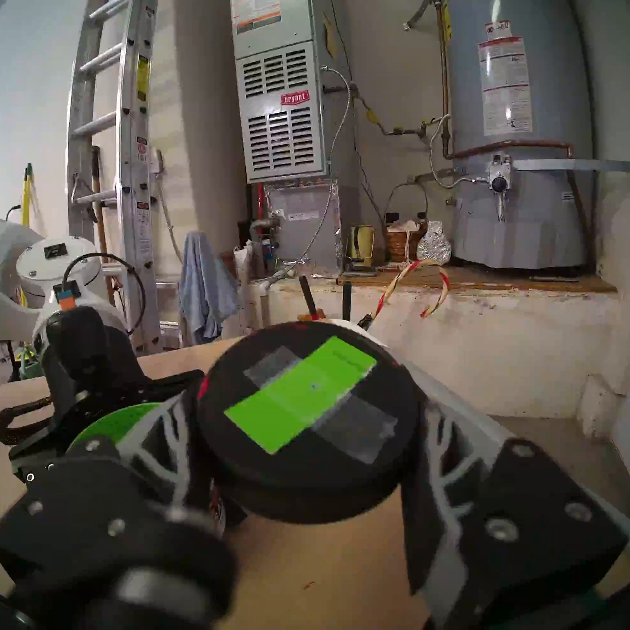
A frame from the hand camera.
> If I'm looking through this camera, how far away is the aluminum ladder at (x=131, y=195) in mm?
1108
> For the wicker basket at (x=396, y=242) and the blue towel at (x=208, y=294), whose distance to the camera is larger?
wicker basket
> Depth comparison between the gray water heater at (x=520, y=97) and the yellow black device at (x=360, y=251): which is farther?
yellow black device
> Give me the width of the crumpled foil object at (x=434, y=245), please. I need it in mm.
144
